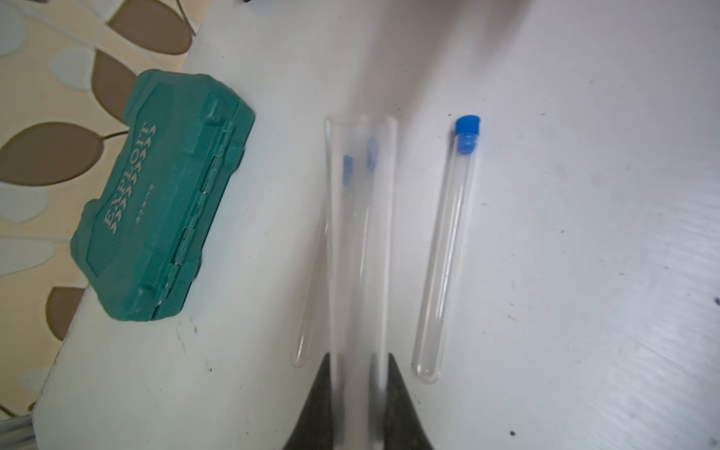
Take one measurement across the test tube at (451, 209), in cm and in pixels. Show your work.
Actual size: about 16.4 cm
Edge pixels: (423, 381), (468, 115)
Size in pixels = sqrt((468 - 423)^2 + (381 - 115)^2) = 270 px
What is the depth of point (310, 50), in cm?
26.3
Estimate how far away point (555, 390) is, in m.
0.131
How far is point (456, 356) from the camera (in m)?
0.153
